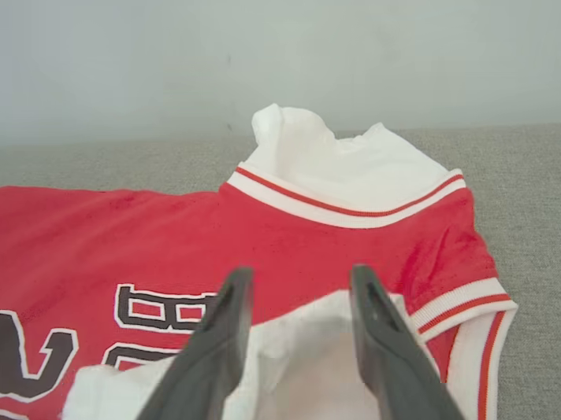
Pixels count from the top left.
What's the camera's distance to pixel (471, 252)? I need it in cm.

About 19.0 cm.

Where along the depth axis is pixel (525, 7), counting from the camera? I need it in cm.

About 39.0 cm.

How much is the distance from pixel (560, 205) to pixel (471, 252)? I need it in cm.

About 8.8 cm.

